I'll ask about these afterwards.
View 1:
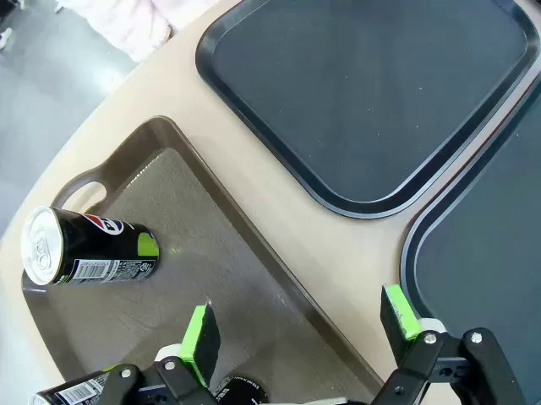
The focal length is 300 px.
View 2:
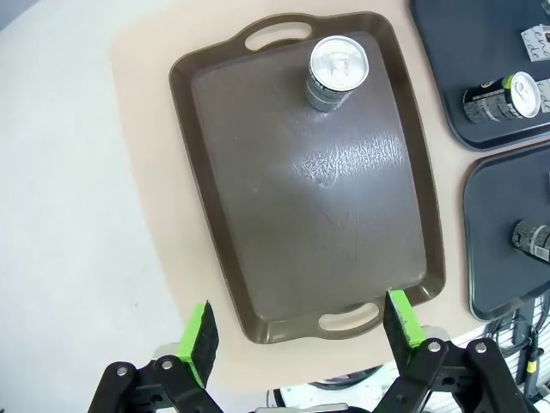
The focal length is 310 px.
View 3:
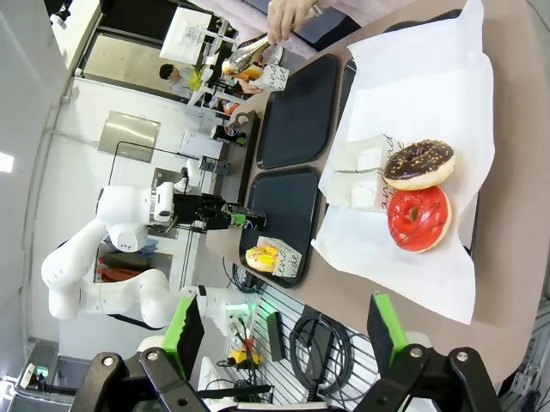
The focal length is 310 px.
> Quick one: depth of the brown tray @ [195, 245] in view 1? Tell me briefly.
10.2 inches, roughly.
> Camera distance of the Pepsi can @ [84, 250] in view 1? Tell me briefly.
Around 6.7 inches.
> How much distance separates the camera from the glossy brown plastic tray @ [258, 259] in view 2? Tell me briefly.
Roughly 15.9 inches from the viewpoint.
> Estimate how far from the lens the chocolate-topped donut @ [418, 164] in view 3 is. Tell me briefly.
Looks like 11.8 inches.
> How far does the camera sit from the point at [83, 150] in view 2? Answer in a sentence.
I'd say 14.8 inches.
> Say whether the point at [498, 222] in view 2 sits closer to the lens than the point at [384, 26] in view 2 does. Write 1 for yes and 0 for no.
0
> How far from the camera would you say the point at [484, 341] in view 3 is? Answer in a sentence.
It's 11.4 inches away.
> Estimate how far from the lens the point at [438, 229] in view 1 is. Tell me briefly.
Somewhere near 8.8 inches.
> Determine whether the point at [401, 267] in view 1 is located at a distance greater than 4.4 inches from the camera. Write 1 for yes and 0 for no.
1
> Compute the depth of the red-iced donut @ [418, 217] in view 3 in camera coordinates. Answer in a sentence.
I'd say 12.9 inches.
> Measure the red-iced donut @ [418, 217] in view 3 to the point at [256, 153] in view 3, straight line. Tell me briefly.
Best guess: 22.5 inches.
